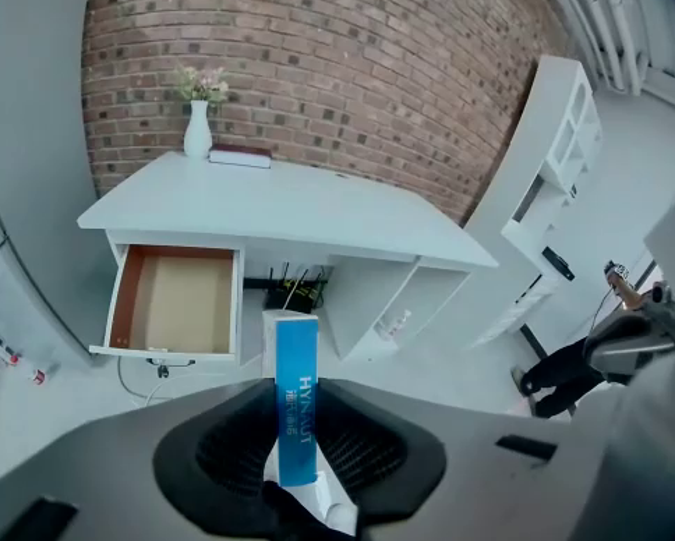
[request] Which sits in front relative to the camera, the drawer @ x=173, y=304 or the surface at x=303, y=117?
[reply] drawer @ x=173, y=304
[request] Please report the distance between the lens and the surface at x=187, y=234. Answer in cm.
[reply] 38.9
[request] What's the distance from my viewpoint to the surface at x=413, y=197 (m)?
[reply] 1.120
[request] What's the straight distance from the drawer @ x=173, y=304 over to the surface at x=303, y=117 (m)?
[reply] 0.894
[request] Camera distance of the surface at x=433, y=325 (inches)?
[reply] 64.2
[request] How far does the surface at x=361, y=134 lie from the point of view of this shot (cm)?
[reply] 94.5
